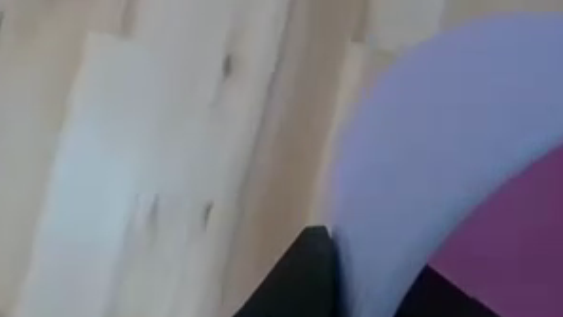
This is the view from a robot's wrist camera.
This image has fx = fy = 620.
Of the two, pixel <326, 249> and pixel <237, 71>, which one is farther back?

pixel <237, 71>

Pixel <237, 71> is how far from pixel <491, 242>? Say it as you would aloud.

eight inches

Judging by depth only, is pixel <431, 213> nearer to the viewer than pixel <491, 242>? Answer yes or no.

yes

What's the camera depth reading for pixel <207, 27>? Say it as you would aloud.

twelve inches

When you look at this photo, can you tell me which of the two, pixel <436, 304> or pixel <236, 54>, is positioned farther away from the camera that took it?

pixel <236, 54>

